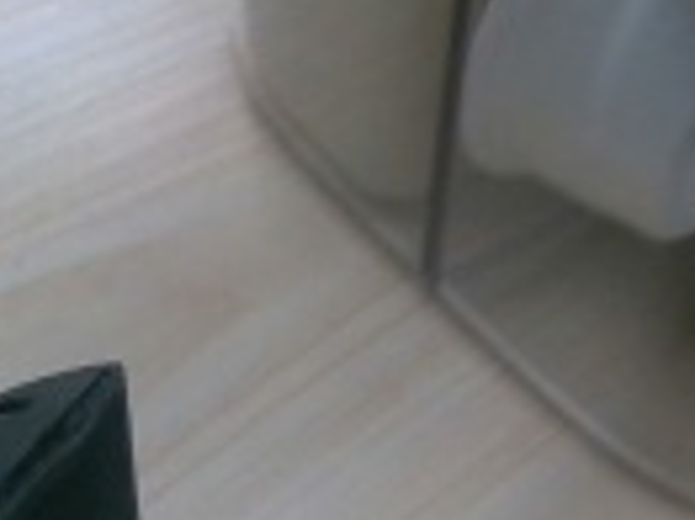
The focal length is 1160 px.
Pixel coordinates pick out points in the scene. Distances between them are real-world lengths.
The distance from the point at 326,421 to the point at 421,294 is 0.029 m.
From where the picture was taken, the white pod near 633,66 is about 0.138 m away.
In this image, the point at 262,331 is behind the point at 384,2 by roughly 0.026 m.
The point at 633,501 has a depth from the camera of 0.166 m.
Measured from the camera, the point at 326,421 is 0.172 m away.
